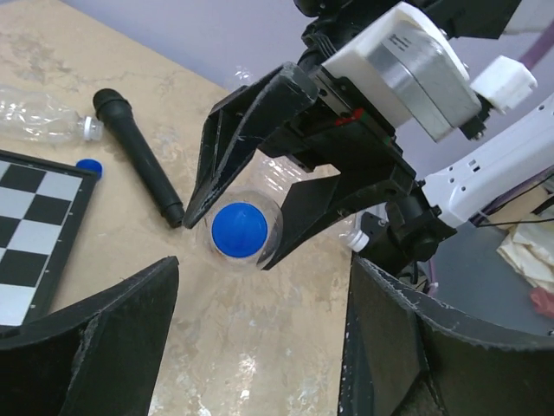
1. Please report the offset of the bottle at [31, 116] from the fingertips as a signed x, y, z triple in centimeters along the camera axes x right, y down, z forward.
(-30.1, -14.0, 26.2)
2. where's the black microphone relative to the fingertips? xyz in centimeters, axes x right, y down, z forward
(-22.6, -16.6, 31.3)
